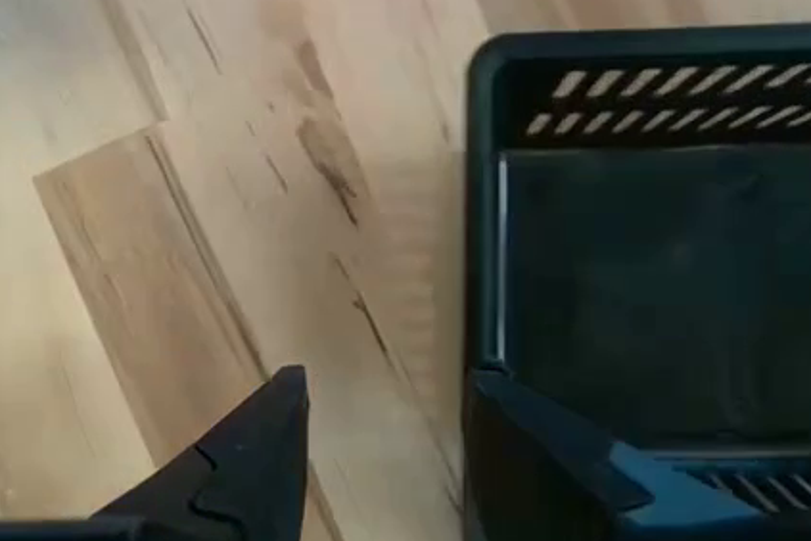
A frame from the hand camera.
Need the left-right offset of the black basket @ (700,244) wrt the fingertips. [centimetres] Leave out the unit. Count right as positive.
+8.6
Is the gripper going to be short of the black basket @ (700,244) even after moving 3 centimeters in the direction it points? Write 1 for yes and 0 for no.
1
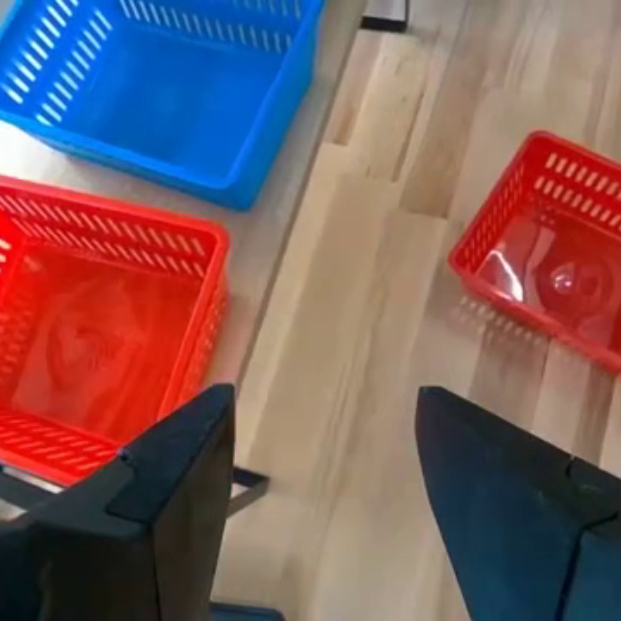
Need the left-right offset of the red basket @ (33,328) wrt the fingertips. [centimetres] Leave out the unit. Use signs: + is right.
-14.3
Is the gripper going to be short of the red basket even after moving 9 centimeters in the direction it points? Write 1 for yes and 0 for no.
1
